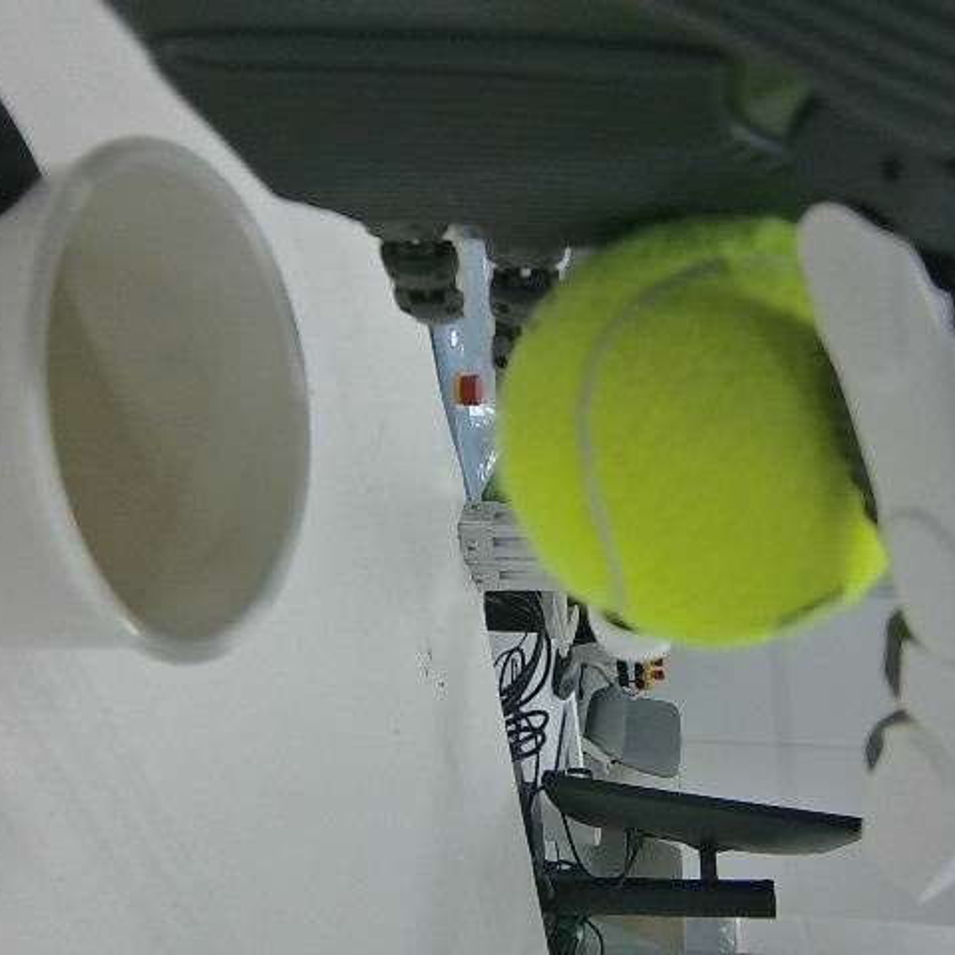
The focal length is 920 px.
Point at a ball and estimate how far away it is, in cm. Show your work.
Position in the image: (687, 438)
Opposite edges: (615, 244), (730, 645)
Apparent size = √((730 − 615)² + (645 − 244)²) = 417 px
True size ≈ 4.7 cm
Distance from the camera = focal length × true size ÷ apparent size = 920 × 4.7 ÷ 417 = 10.4 cm
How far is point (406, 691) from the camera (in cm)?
56.0
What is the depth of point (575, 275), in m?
0.10
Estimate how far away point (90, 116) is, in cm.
27.2
